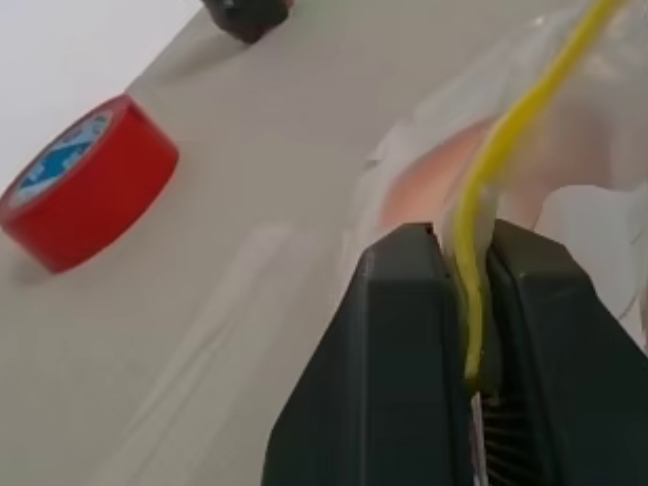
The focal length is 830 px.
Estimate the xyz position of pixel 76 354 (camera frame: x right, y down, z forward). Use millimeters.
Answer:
(-117, 53, 408)

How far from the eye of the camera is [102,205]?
487mm

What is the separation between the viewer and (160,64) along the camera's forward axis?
73.0 cm

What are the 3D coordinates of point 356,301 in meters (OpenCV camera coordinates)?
(0.003, 0.005, 0.078)

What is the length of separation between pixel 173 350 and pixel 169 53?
448 millimetres

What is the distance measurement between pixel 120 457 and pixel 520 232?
0.842ft

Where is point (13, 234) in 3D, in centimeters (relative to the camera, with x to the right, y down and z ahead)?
(-18.4, -0.6, 50.6)

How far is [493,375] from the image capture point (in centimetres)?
7.6

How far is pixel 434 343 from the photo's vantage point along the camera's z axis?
0.236 feet

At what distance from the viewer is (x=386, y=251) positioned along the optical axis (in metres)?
0.085

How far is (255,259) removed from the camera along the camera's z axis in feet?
1.166

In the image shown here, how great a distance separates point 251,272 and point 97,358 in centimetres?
9.1

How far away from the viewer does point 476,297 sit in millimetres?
81

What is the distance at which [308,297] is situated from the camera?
0.307 metres

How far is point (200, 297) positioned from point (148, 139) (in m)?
0.172

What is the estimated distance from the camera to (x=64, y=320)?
17.78 inches
